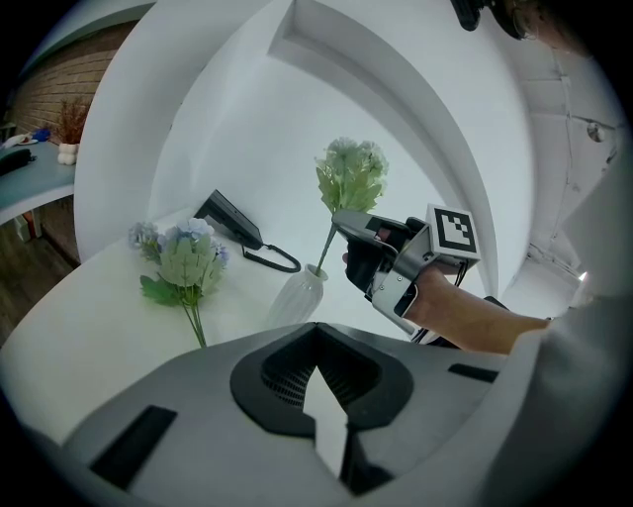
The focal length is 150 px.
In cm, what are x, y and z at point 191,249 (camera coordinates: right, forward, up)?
(-17.6, 17.9, 0.2)

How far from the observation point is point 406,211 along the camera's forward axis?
588 millimetres

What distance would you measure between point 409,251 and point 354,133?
485 millimetres

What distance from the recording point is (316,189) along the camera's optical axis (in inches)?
18.95

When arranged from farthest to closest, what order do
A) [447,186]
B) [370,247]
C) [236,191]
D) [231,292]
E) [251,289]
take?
[447,186], [236,191], [251,289], [231,292], [370,247]

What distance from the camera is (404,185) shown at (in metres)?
0.532

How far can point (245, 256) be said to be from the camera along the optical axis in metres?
0.358

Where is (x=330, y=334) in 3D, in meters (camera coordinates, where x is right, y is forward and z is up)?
(0.010, 0.087, -0.053)

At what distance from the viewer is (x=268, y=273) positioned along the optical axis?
361 millimetres

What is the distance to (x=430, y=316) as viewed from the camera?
14.1cm

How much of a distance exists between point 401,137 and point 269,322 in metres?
0.718

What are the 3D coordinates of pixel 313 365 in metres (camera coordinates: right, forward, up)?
(-0.001, 0.097, -0.087)

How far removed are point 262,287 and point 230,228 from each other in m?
0.179

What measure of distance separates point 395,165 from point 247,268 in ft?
2.025

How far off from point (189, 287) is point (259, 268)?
0.199 m

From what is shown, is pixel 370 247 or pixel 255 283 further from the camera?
pixel 255 283

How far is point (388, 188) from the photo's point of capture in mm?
527

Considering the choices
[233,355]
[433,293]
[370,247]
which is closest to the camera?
[233,355]

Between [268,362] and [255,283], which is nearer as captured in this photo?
[268,362]

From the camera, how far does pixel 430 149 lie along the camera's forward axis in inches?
18.86

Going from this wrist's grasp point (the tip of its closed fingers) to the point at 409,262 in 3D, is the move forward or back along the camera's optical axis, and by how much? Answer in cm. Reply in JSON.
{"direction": "forward", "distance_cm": 2.8}

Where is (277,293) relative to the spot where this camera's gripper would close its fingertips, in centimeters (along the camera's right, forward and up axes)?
(-9.0, 20.7, -4.1)

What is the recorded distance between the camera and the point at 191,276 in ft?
0.535

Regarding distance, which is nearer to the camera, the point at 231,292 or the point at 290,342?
the point at 290,342

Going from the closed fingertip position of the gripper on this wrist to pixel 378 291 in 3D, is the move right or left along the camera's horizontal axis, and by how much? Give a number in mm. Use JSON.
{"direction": "right", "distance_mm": 63}

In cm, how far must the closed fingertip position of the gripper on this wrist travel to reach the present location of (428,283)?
12.6

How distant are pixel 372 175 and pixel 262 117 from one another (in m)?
0.400
